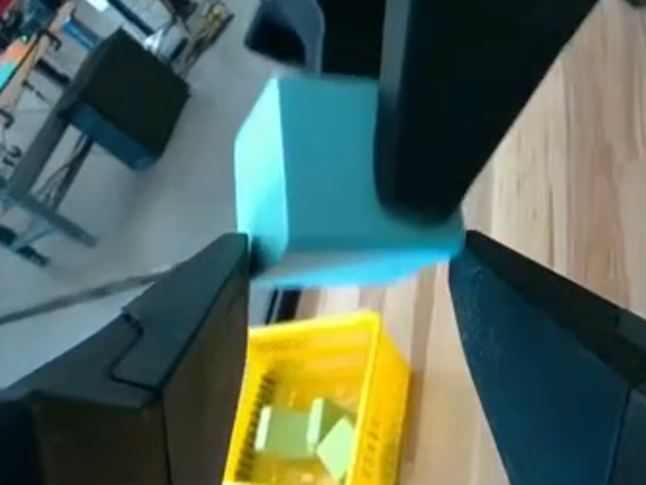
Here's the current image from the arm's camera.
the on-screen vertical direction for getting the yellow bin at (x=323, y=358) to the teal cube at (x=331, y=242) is up
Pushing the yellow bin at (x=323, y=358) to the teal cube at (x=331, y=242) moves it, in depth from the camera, closer
